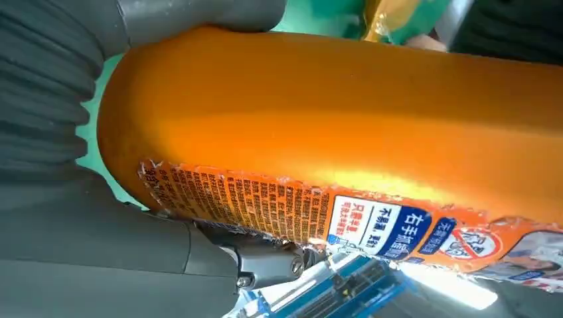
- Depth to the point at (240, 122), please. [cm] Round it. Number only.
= 8
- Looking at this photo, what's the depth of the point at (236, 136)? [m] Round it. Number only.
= 0.08
